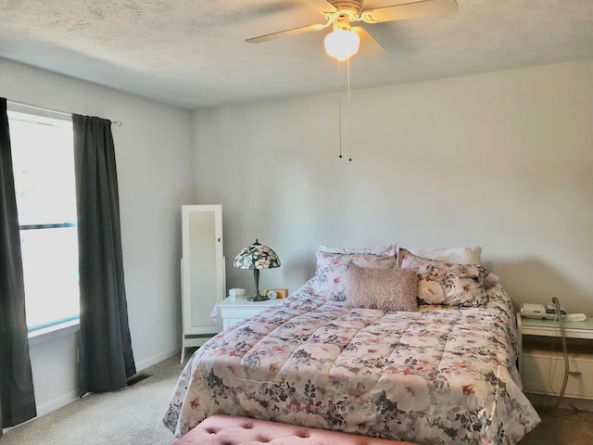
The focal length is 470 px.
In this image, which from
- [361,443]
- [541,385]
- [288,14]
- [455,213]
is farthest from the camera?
[455,213]

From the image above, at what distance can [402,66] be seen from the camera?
336cm

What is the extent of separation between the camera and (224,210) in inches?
182

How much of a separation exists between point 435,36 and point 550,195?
61.8 inches

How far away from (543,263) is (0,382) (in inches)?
147

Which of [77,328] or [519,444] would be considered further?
[77,328]

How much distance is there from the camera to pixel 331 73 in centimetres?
351

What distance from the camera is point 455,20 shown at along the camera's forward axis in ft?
8.21

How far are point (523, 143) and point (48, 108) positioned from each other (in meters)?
3.44

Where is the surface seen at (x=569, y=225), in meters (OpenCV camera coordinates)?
(1.99, 0.02, 3.45)

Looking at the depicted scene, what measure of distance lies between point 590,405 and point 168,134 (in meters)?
3.91

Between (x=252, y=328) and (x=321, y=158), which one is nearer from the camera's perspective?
(x=252, y=328)

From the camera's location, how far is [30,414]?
9.73 ft

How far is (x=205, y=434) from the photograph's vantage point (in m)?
1.94

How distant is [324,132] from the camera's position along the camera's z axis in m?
4.18

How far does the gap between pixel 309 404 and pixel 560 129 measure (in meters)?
2.76

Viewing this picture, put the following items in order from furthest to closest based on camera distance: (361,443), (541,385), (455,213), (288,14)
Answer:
1. (455,213)
2. (541,385)
3. (288,14)
4. (361,443)

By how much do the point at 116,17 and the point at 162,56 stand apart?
0.63 m

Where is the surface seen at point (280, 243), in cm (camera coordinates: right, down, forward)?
(-15, 19, 438)

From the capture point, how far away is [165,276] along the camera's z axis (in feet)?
14.1

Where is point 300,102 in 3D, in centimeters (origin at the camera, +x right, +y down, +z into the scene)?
(4, -108, 425)

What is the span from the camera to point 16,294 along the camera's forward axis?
291cm

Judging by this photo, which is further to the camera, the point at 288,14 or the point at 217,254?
the point at 217,254
